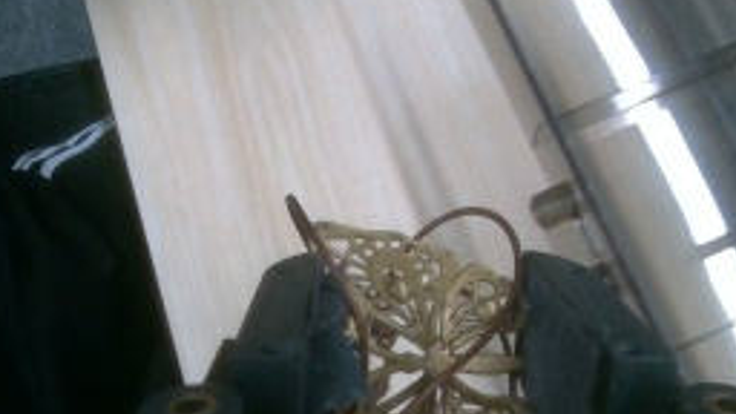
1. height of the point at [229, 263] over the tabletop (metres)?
0.000 metres
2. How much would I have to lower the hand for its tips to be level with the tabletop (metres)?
0.131 metres
